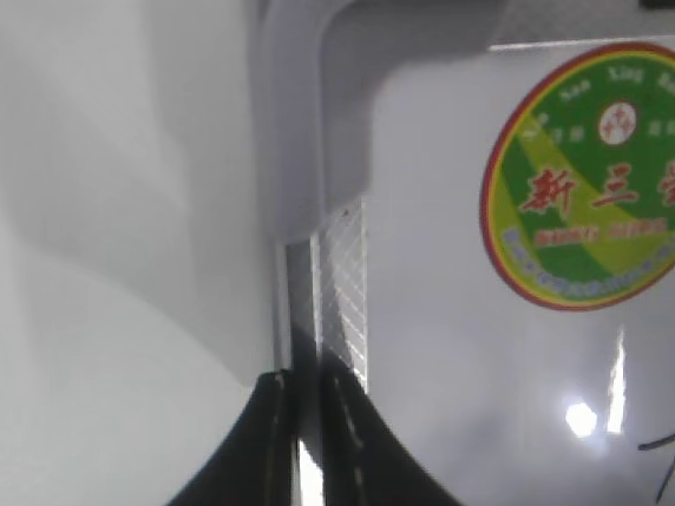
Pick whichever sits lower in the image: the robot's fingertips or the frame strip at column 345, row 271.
the robot's fingertips

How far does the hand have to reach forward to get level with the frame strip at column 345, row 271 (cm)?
1.1 cm

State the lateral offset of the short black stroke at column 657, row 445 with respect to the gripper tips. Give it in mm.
right 90 mm

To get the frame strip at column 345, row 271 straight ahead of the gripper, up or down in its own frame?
up

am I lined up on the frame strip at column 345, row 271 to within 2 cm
no

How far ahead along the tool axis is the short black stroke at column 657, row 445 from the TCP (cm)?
2.5 cm

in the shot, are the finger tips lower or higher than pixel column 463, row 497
higher

